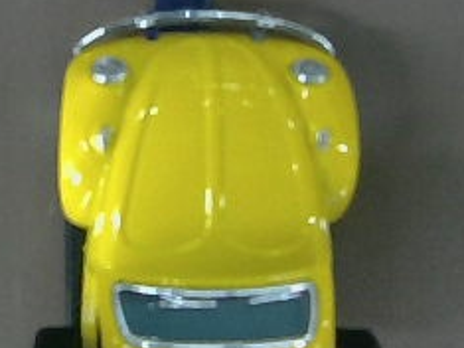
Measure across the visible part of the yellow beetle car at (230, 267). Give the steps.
Actual size ≈ 3.7 cm
Edge pixels: (83, 267), (330, 267)
Apparent size = 330 − 83 = 247 px
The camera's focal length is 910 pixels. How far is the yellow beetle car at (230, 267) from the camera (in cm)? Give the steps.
Depth = focal length × actual size / apparent size = 910 × 3.7 / 247 = 13.6 cm
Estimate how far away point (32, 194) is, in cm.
16.3
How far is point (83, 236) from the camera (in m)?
0.16
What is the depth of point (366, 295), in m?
0.17
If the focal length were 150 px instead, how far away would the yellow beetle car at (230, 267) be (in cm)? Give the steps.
Depth = focal length × actual size / apparent size = 150 × 3.7 / 247 = 2.2 cm
